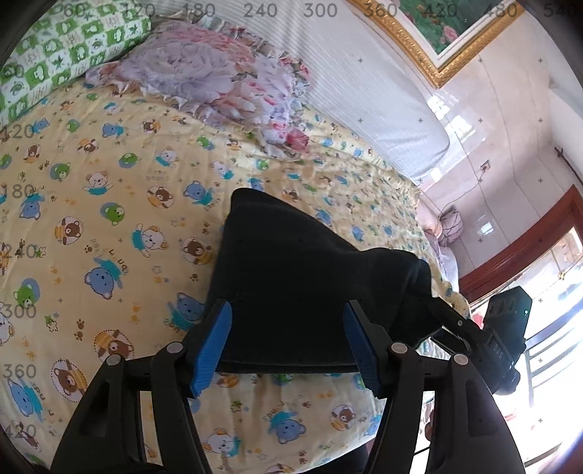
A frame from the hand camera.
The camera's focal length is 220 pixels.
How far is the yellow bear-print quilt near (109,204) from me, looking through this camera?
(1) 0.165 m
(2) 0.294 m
1
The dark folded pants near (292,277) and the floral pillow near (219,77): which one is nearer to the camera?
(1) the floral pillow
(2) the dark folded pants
2
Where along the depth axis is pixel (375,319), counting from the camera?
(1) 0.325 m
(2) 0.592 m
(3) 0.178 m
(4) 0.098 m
3
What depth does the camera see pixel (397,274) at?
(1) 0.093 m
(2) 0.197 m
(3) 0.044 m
2
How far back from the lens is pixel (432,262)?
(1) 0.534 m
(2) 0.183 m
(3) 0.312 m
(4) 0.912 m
1
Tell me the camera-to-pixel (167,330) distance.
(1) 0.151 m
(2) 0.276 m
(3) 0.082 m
1
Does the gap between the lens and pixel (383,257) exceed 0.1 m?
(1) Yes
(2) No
1
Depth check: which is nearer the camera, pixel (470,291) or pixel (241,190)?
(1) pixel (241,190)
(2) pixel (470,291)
1
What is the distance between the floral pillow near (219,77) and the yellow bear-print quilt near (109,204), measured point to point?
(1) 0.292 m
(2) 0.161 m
1
